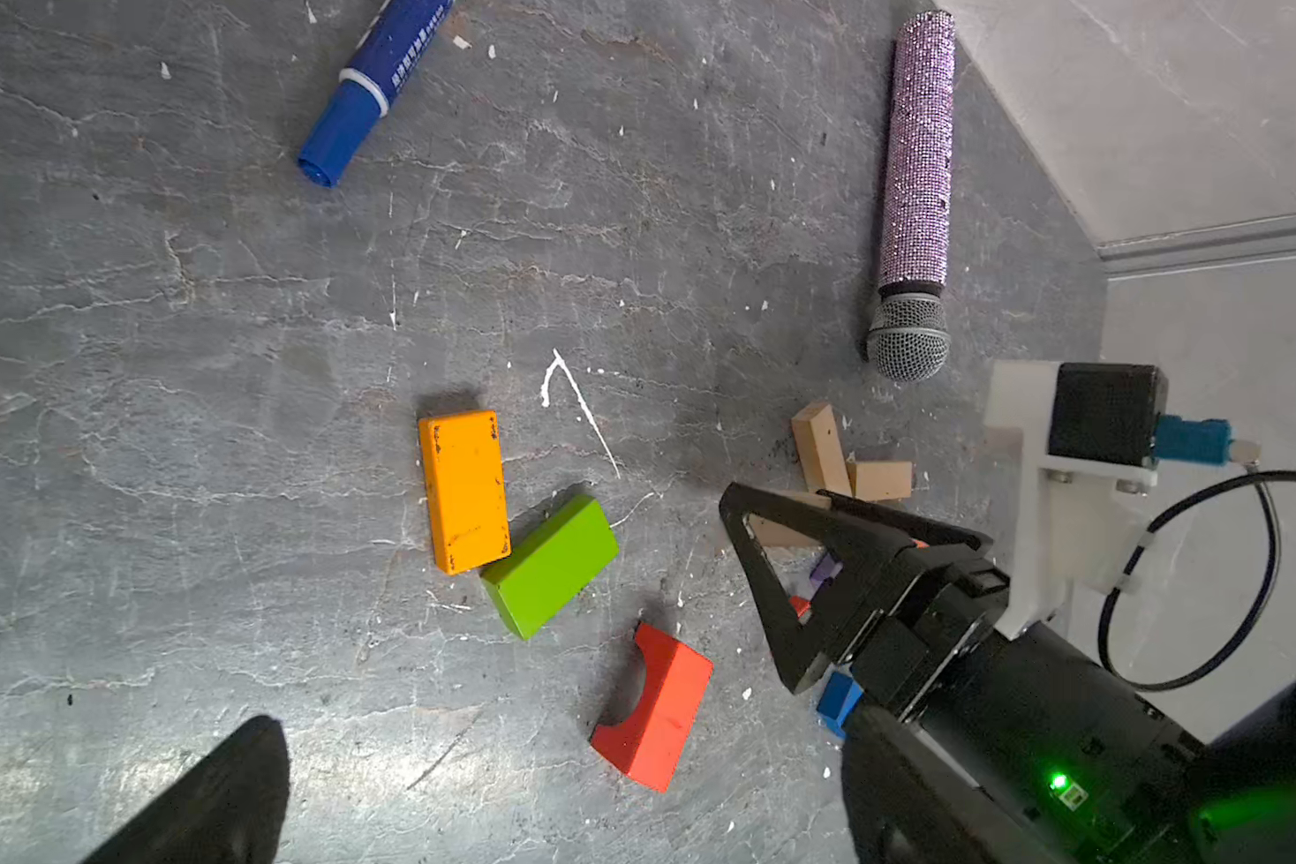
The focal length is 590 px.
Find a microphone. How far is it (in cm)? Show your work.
Position in the image: (907, 341)
Opposite edges: (907, 381), (913, 18)
Apparent size = √((913 − 907)² + (381 − 18)²) = 363 px
Real size ≈ 24.2 cm
Depth = focal length × real size / apparent size = 590 × 24.2 / 363 = 39.3 cm
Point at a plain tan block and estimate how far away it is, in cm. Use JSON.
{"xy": [813, 423], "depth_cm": 36.6}
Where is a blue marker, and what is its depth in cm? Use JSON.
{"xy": [419, 3], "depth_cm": 21.6}
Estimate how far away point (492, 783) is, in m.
0.261
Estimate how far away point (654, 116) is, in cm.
30.7
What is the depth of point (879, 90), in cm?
42.8
